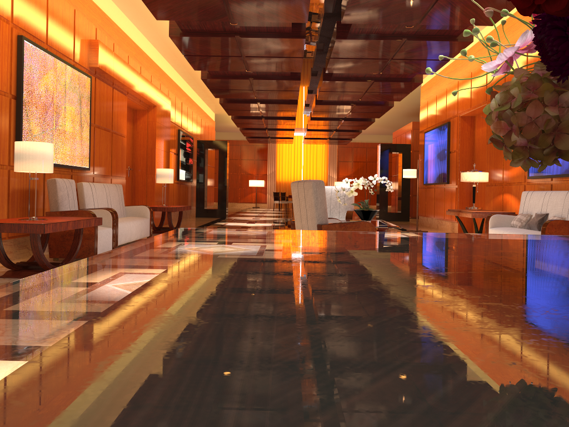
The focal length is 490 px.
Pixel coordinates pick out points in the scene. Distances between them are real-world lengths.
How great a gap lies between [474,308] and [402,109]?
19603 mm

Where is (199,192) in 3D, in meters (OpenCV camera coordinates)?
(-2.75, -0.05, 15.89)

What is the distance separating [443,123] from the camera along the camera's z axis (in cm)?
1204

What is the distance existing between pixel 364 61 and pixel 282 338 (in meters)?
9.19

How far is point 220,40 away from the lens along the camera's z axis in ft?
26.0

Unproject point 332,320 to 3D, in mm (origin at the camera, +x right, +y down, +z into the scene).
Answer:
(35, 93, 361)

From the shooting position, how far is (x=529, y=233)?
6333mm

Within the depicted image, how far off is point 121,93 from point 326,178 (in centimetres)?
1906

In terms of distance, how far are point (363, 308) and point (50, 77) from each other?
22.4ft

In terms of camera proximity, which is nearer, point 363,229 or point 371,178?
point 363,229

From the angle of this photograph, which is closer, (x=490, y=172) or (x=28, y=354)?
(x=28, y=354)

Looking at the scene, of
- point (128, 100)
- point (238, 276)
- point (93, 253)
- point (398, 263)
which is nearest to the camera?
point (238, 276)

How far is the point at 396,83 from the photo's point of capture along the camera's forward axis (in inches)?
422

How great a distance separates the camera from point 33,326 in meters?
0.33

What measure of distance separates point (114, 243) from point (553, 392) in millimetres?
6546

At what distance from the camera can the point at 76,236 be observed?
5.19 metres

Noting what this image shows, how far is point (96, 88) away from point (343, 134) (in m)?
13.4

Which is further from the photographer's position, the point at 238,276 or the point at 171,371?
the point at 238,276

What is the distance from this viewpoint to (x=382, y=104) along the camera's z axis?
13542mm

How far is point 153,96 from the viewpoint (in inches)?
423

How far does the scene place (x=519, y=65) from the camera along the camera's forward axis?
8.12 m

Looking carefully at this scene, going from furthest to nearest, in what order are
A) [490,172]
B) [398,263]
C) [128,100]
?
[128,100]
[490,172]
[398,263]

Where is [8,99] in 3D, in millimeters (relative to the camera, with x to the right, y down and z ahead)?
(-3063, -1043, 5466)
